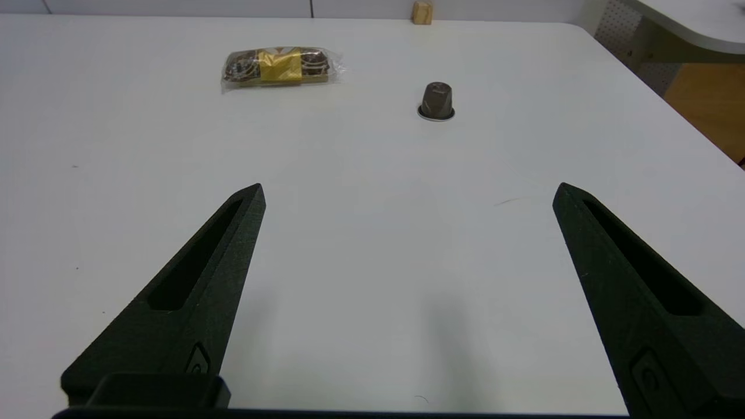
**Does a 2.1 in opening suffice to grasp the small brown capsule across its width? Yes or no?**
Yes.

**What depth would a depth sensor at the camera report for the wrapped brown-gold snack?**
15.0 in.

